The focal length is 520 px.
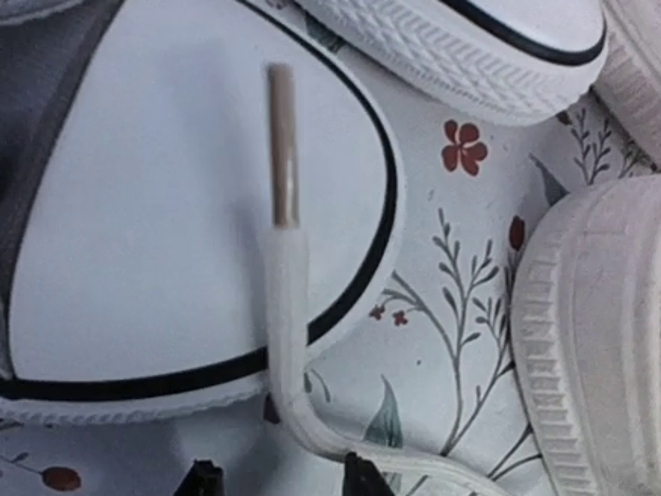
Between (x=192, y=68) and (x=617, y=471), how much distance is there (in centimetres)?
13.4

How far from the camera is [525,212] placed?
0.15 metres

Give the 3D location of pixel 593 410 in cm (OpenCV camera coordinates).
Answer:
(6.7, 4.1, 11.5)

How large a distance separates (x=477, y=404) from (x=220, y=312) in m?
0.09

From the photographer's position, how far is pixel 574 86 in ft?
0.36

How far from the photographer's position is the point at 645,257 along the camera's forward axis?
4.08 inches

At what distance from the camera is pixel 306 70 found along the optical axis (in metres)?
0.08

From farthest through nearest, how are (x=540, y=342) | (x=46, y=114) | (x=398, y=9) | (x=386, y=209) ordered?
(x=540, y=342) → (x=398, y=9) → (x=386, y=209) → (x=46, y=114)

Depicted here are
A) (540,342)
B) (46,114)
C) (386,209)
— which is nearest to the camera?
(46,114)

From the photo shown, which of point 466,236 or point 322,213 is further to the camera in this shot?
point 466,236

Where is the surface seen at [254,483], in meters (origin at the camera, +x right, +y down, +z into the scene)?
(-0.016, 0.052, 0.106)

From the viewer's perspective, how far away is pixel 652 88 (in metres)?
0.14

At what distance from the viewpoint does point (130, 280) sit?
6.1cm

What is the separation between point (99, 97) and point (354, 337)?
80 millimetres

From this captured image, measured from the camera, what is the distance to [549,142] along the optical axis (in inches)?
6.06

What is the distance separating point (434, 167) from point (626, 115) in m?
0.08

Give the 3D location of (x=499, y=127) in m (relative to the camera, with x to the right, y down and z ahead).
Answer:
(0.051, -0.035, 0.146)

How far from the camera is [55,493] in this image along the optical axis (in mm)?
89

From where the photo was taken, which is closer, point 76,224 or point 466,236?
point 76,224

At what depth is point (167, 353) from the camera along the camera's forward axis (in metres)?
0.06

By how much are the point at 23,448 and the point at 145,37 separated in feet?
0.27

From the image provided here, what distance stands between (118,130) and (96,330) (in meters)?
0.03

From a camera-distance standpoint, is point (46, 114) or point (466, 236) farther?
point (466, 236)
